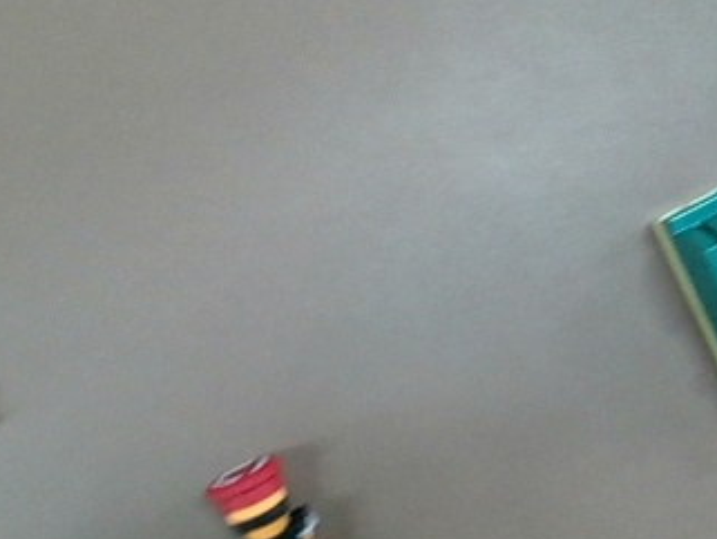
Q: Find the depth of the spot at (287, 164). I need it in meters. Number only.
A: 0.434
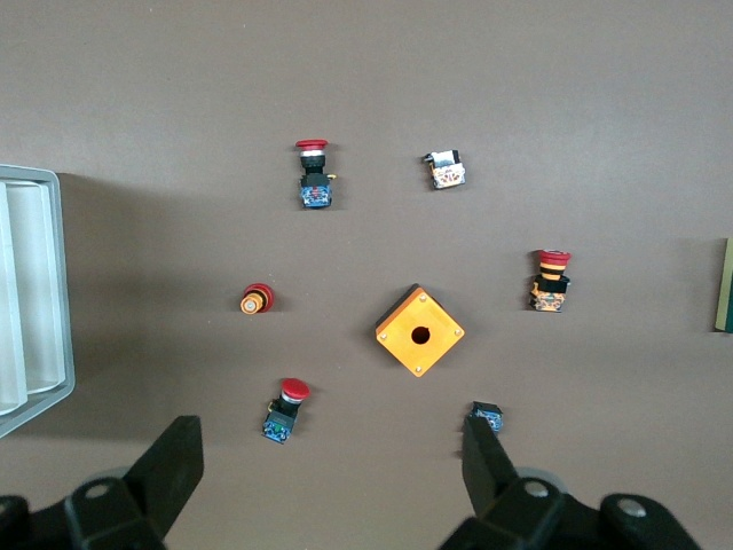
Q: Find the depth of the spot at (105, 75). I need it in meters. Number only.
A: 0.521
